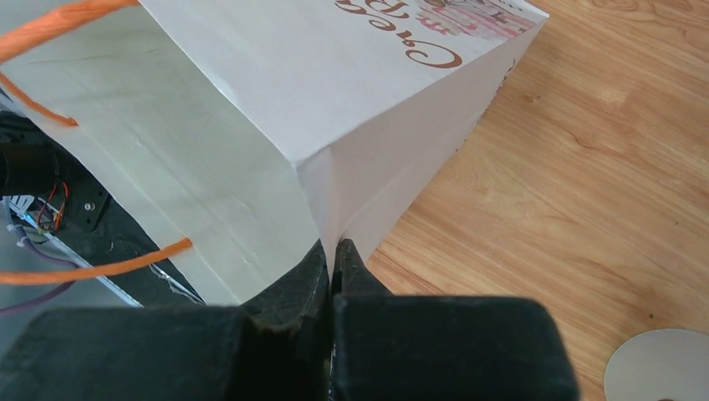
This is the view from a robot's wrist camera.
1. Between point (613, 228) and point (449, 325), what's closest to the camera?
Of point (613, 228) and point (449, 325), the one in front from the camera's view is point (449, 325).
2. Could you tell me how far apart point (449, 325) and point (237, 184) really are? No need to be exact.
Point (449, 325) and point (237, 184) sit about 356 mm from each other.
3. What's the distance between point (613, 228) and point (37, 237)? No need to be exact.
The estimated distance from point (37, 237) to point (613, 228) is 663 mm.
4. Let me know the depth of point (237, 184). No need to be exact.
From the lens, point (237, 184) is about 365 mm away.
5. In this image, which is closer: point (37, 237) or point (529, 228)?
Looking at point (37, 237) and point (529, 228), what sits nearer the lens is point (529, 228).
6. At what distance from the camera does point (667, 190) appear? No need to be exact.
Looking through the camera, point (667, 190) is about 296 mm away.
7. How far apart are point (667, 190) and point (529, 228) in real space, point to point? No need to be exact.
Between point (667, 190) and point (529, 228), the distance is 111 mm.
